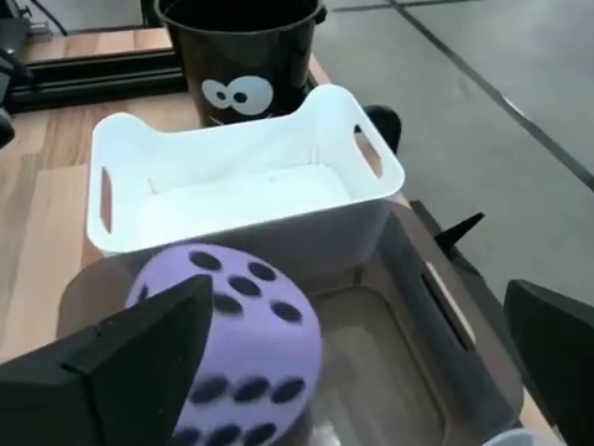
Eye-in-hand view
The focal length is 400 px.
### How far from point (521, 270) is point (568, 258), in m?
0.20 m

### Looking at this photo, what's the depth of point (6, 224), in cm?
35 cm

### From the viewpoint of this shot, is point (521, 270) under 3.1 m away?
yep

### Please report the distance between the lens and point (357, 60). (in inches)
88 in

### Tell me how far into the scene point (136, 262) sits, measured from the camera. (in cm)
22 cm

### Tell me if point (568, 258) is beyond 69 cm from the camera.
yep

